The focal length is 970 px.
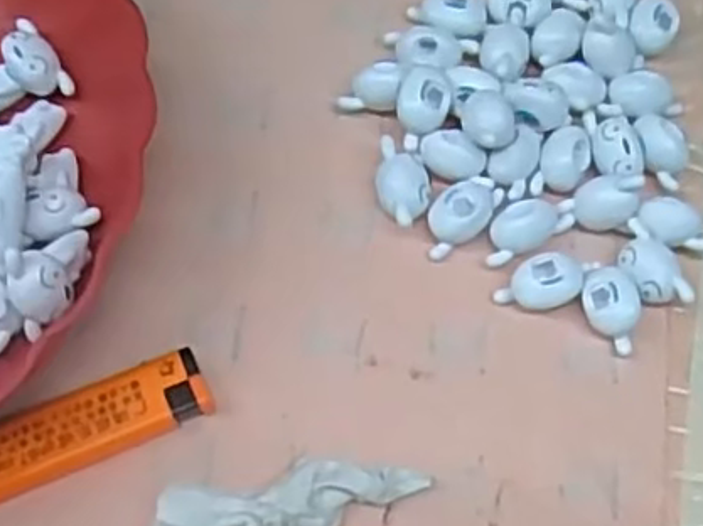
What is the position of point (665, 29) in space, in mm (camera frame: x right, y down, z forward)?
(119, -88, 367)

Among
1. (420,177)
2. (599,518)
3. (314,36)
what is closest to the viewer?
(599,518)

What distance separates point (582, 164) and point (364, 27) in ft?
0.336

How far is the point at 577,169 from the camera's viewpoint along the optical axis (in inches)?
13.51

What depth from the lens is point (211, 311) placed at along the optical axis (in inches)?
13.18

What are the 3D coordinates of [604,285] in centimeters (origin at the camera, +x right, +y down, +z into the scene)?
(8.4, 0.8, 32.0)

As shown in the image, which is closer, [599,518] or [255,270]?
[599,518]

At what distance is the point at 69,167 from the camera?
1.147ft

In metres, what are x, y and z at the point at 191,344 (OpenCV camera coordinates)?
(-0.053, 0.027, 0.328)

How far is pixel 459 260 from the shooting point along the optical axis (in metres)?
0.339

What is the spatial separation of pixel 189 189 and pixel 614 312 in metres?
0.155

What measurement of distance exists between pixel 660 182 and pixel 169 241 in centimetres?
17.5

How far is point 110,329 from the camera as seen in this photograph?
328mm

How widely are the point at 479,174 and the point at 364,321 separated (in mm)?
67

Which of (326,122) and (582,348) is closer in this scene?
(582,348)

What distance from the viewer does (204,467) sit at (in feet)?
1.014

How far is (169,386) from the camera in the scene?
0.310 metres

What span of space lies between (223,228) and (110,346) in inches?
2.26

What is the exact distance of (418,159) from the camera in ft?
1.131

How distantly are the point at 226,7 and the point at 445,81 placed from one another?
0.097 m

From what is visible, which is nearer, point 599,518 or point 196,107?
point 599,518

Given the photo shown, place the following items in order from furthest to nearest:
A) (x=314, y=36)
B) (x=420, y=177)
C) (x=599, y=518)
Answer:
(x=314, y=36)
(x=420, y=177)
(x=599, y=518)

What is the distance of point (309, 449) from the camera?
311mm
